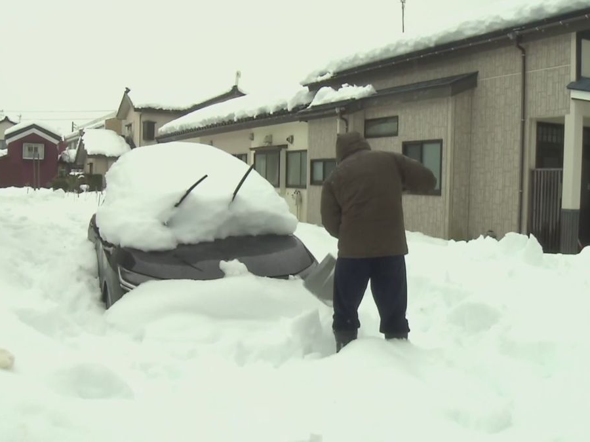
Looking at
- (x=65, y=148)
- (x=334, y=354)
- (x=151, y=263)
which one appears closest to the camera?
(x=334, y=354)

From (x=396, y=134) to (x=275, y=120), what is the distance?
166 inches

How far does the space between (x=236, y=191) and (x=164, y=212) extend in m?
0.60

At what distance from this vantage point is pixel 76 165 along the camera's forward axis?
35.2 meters

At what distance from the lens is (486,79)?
31.8 feet

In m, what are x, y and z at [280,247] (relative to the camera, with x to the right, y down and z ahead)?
(-0.12, 0.22, 4.81)

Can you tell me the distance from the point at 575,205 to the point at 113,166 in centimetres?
645

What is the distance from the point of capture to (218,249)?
4.57m

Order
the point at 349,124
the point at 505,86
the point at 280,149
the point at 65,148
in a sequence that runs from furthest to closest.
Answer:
1. the point at 65,148
2. the point at 280,149
3. the point at 349,124
4. the point at 505,86

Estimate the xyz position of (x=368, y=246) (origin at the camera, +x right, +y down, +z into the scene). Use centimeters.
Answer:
(46, 16, 366)

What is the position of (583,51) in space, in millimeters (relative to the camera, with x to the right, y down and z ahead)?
(4195, -2466, 8402)

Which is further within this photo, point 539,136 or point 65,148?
point 65,148

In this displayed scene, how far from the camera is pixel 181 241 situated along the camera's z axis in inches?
179

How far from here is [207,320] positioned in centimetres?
388

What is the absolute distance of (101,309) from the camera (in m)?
4.72

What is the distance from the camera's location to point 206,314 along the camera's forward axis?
393 centimetres

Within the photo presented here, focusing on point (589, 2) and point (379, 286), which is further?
point (589, 2)

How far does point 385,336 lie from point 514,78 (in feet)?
22.2

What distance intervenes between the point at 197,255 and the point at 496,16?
7.31 m

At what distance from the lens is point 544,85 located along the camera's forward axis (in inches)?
345

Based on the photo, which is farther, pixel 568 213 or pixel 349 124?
pixel 349 124

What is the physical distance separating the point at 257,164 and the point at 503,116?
7.82 m

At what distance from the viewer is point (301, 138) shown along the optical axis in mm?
13938
